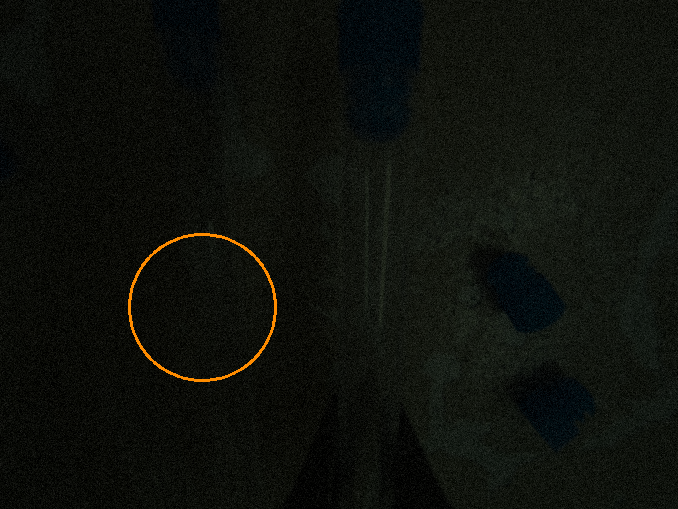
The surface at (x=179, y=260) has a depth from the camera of 10.2cm.
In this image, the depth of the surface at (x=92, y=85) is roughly 9.4cm.
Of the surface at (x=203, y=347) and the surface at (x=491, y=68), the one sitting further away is the surface at (x=203, y=347).
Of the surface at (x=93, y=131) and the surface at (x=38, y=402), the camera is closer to the surface at (x=93, y=131).
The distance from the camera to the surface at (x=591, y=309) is 9.2cm.
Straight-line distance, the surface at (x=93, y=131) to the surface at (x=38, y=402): 9.7cm.
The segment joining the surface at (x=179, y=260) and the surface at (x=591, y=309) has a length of 14.3cm.
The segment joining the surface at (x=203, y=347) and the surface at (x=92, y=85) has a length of 8.5cm.
